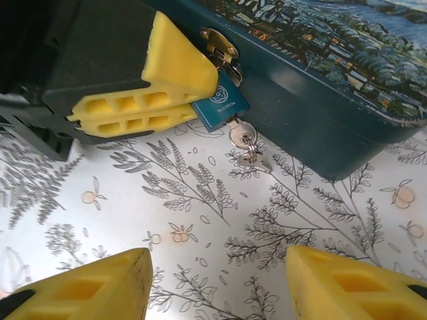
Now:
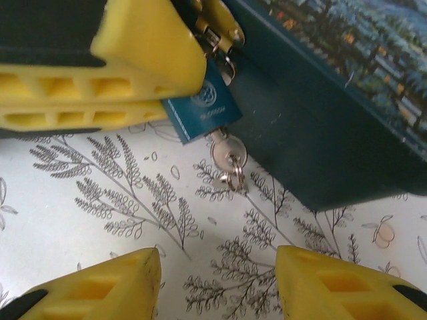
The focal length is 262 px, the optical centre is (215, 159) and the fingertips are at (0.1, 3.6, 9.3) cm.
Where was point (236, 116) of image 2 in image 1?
[245, 107]
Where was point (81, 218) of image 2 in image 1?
[148, 199]
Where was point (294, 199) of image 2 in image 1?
[312, 172]
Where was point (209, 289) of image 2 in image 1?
[245, 247]
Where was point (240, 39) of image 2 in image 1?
[235, 52]
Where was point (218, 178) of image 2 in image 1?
[240, 156]
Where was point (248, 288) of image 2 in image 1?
[277, 245]
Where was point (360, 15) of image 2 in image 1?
[317, 19]
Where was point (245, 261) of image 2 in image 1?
[273, 225]
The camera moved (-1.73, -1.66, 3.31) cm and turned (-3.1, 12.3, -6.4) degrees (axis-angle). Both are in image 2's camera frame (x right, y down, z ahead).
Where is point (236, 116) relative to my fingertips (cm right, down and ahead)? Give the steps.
In image 1: (245, 107)
Lens distortion: small
Without the rotation = (245, 107) rotated by (3.1, -12.3, 6.4) degrees = (195, 93)
Disparity in x = 195 - 236 = -41 px
Pixels from centre = 195 - 215 = -20 px
Depth = (focal length × move right - pixels from centre × move ahead) / disparity = (262 × (-1.73) - (-20) × 3.31) / (-41) = (-453.26 - (-66.2)) / (-41) = -387.06 / (-41) = 9.4 cm
Right of the camera = (x - centre x) × depth / focal length = (236 - 215) × 9.4 / 262 = 0.8 cm
Down from the camera = (y - centre y) × depth / focal length = (116 - 159) × 9.4 / 262 = -1.5 cm
From the fingertips = (right, down, depth) - fingertips = (0.8, -1.5, 9.4) - (0.1, 3.6, 9.3) = (0.7, -5.1, 0.1) cm
Is that point where the fingertips would close? no
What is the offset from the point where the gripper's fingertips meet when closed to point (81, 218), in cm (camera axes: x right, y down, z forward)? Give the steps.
In image 1: (148, 199)
Lens distortion: small
Without the rotation = (148, 199) rotated by (3.1, -12.3, 6.4) degrees = (81, 176)
Disparity in y = 176 - 218 = -42 px
Pixels from centre = 176 - 159 = 17 px
Depth = (focal length × move down - pixels from centre × move ahead) / disparity = (262 × (-1.66) - 17 × 3.31) / (-42) = (-434.92 - 56.27) / (-42) = -491.19 / (-42) = 11.7 cm
Right of the camera = (x - centre x) × depth / focal length = (81 - 215) × 11.7 / 262 = -6.0 cm
Down from the camera = (y - centre y) × depth / focal length = (218 - 159) × 11.7 / 262 = 2.6 cm
From the fingertips = (right, down, depth) - fingertips = (-6.0, 2.6, 11.7) - (0.1, 3.6, 9.3) = (-6.1, -1.0, 2.4) cm
Is that point where the fingertips would close? no
